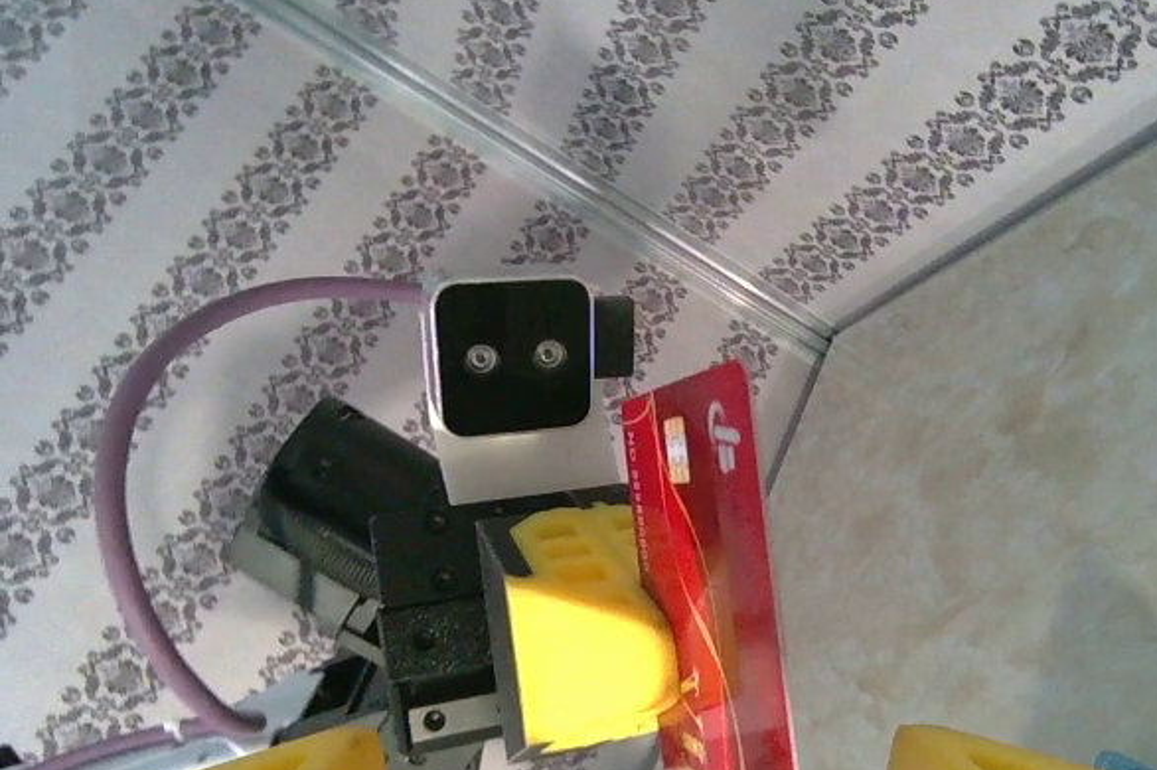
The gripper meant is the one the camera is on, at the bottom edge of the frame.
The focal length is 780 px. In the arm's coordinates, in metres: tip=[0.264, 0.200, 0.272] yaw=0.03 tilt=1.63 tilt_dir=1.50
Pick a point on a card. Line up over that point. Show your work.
Card: at (721, 642)
Going straight down, the gripper lands: below the image
Error right in the image ≈ 0.007 m
Error up in the image ≈ 0.027 m
Image right, in the arm's axes = (cos(yaw), sin(yaw)) = (cos(0.03), sin(0.03)) = (1.000, 0.030)
Image up, in the arm's axes = (-sin(yaw), cos(yaw)) = (-0.030, 1.000)
Move = error right × image right + error up × image up = 0.007 × (1.000, 0.030) + 0.027 × (-0.030, 1.000) = (0.006, 0.027) m
Goal = tip + move = (0.264, 0.200) + (0.006, 0.027) = (0.270, 0.227) m
Length of the move = √(0.006² + 0.027²) = 0.028 m
Already lined up (within 0.02 m)? 0.028 ≥ 0.02, so no
